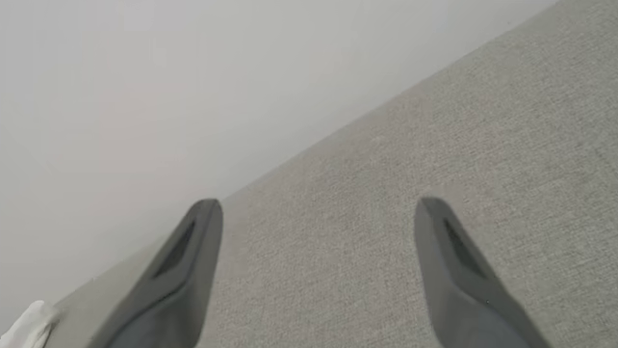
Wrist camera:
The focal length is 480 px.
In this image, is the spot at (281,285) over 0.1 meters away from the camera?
Yes
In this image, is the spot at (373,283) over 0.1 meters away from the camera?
Yes
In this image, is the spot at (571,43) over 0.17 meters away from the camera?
Yes
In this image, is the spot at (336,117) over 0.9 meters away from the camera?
No
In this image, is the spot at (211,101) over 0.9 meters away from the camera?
No
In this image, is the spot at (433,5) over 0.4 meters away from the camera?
Yes
